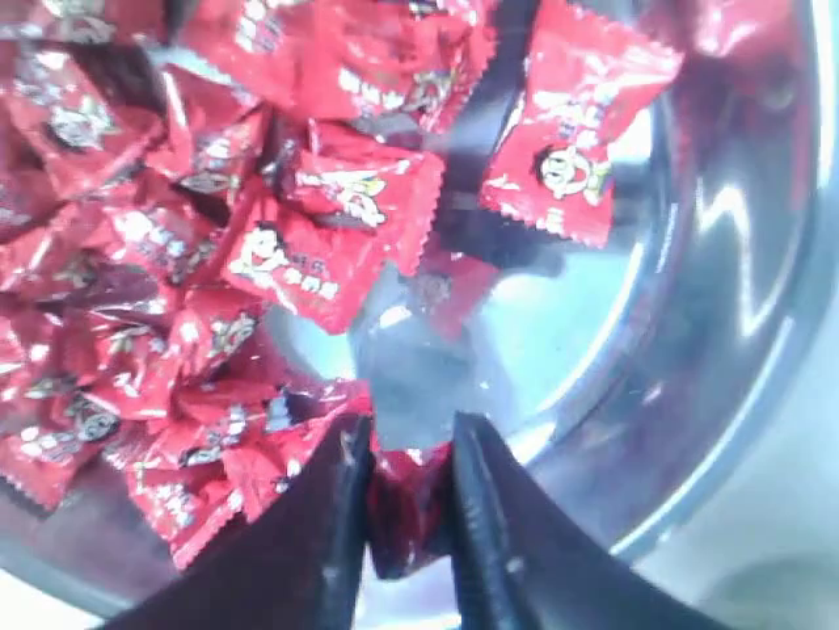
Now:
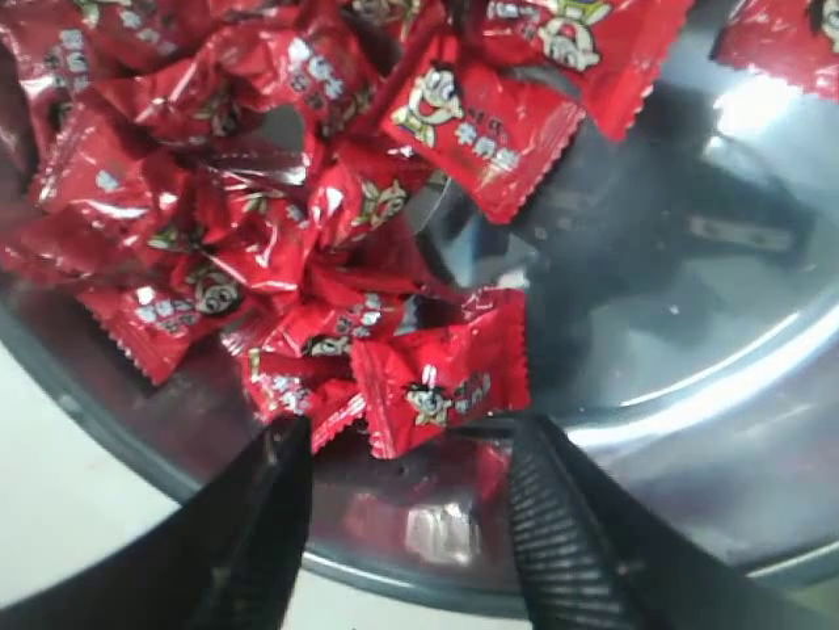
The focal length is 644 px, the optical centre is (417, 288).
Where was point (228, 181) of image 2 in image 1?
[95, 322]
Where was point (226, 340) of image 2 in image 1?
[110, 456]
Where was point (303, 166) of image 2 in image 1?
[162, 302]
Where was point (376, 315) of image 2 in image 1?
[241, 424]
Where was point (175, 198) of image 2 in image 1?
[45, 349]
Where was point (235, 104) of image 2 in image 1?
[91, 259]
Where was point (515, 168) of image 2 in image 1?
[339, 295]
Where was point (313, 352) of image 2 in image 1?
[190, 463]
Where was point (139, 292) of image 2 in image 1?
[23, 433]
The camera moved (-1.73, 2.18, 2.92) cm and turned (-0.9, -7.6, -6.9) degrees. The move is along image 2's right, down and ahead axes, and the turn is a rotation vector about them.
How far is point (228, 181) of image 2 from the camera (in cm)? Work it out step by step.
Same point in image 1: (95, 322)
Lens distortion: small
With the camera's turn undone = (95, 322) rotated by (0.9, 7.6, 6.9) degrees = (195, 278)
Disparity in y = 278 − 181 = 97 px
Pixels from centre = 278 − 288 = -10 px
Depth = (focal length × move down − pixels from centre × move ahead) ÷ disparity = (644 × 2.18 − (-10) × 2.92) ÷ 97 = (1403.92 − (-29.2)) ÷ 97 = 1433.12 ÷ 97 = 14.8 cm
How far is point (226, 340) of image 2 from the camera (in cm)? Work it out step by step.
Same point in image 1: (110, 456)
Lens distortion: small
With the camera's turn undone = (110, 456) rotated by (0.9, 7.6, 6.9) degrees = (194, 406)
Disparity in y = 406 − 340 = 66 px
Pixels from centre = 406 − 288 = 118 px
Depth = (focal length × move down − pixels from centre × move ahead) ÷ disparity = (644 × 2.18 − 118 × 2.92) ÷ 66 = (1403.92 − 344.56) ÷ 66 = 1059.36 ÷ 66 = 16.1 cm
